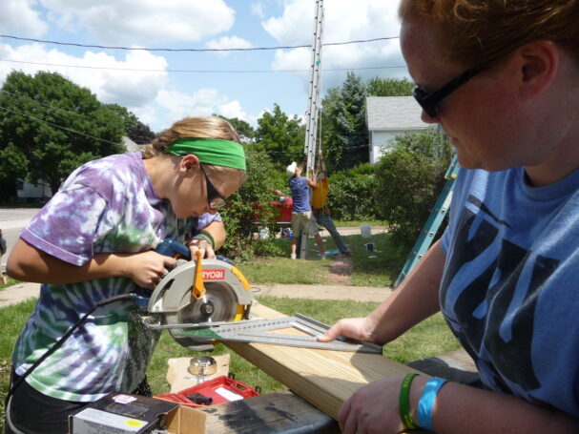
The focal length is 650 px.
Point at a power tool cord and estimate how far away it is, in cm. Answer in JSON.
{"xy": [63, 341], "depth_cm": 153.5}
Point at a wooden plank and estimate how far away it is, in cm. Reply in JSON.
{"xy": [318, 369], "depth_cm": 138.7}
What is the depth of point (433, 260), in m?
1.388
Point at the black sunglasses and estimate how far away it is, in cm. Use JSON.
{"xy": [442, 92], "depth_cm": 108.2}
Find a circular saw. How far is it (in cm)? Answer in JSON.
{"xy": [199, 297], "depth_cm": 153.4}
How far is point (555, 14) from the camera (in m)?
0.975
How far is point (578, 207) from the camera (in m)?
1.015
